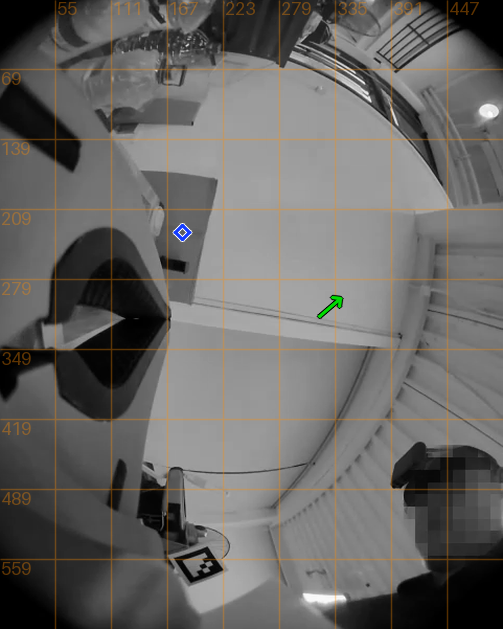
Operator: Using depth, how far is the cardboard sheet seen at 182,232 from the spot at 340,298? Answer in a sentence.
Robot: It comes to 96.0 cm.
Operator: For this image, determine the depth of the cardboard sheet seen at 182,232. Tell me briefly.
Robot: Depth: 62.4 cm.
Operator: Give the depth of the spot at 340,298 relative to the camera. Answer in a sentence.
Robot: The depth is 92.6 cm.
